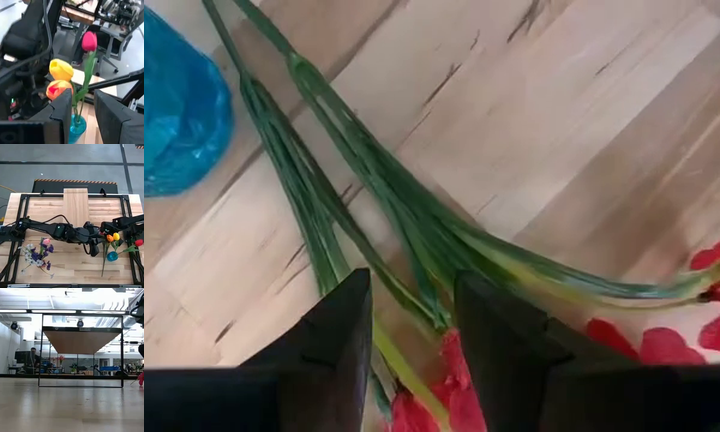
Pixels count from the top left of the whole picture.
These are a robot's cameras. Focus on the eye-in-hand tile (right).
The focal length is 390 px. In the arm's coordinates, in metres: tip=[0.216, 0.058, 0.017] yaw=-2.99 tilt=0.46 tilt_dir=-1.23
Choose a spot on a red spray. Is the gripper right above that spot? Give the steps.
Red spray: pixel (402, 214)
Where the gripper would land: (419, 274)
Gap right in the picture ≈ -0.006 m
Gap up in the picture ≈ 0.022 m
Picture right, in the arm's axes = (cos(yaw), sin(yaw)) = (cos(-2.99), sin(-2.99)) = (-0.989, -0.151)
Picture up, in the arm's axes = (-sin(yaw), cos(yaw)) = (0.151, -0.989)
Move = gap right · picture right + gap up · picture up = -0.006 · (-0.989, -0.151) + 0.022 · (0.151, -0.989) = (0.009, -0.021) m
Goal = tip + move = (0.216, 0.058) + (0.009, -0.021) = (0.225, 0.037) m
Length of the move = √(0.009² + (-0.021)²) = 0.023 m
Lined up (within 0.02 m)? 0.023 ≥ 0.02, so no
